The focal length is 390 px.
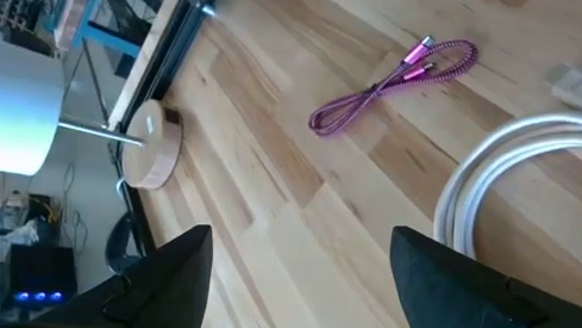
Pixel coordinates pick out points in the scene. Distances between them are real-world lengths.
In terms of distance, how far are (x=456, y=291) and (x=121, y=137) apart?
1.907ft

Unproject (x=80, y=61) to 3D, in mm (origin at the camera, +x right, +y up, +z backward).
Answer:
(-2297, 1114, -4136)

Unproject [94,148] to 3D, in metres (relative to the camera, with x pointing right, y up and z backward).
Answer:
(-1.907, 0.150, -3.666)

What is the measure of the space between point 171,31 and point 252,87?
0.262 m

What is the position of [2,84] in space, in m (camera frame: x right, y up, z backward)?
(-0.318, 0.088, -0.413)

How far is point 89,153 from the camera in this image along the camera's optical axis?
3720 mm

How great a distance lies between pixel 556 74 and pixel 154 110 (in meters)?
0.508

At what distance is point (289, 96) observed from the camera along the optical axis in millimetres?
423

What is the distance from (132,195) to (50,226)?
411.6cm

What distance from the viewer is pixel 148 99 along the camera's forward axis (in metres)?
0.650

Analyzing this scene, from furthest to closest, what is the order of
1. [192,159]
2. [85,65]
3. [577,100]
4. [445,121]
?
1. [85,65]
2. [192,159]
3. [445,121]
4. [577,100]

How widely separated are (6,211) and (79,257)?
1475 millimetres

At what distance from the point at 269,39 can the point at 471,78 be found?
259 millimetres

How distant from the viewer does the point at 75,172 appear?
391.3 centimetres

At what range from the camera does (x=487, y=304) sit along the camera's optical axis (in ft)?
0.219

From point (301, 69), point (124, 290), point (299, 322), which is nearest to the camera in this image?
point (124, 290)

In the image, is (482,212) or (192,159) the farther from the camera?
(192,159)

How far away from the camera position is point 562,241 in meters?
0.226

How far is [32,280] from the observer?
309.4 cm

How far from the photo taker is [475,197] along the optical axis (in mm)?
254

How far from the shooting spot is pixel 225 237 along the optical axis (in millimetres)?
452

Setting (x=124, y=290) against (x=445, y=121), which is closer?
(x=124, y=290)

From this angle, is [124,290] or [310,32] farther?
[310,32]
